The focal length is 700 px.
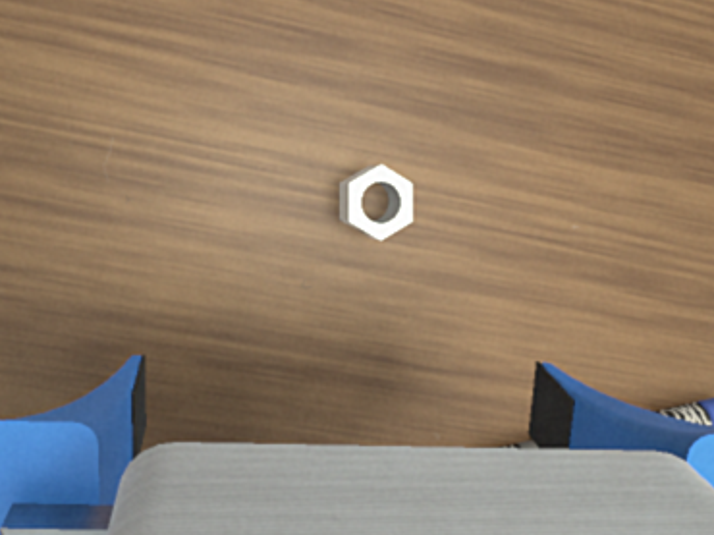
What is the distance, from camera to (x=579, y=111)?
0.653 ft

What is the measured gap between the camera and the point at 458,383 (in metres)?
0.197

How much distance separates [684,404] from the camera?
0.219m

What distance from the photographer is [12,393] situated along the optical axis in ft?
0.527

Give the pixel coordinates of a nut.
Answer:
(394,205)

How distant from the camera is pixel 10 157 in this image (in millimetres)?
153

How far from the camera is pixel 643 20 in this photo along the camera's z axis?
7.95 inches
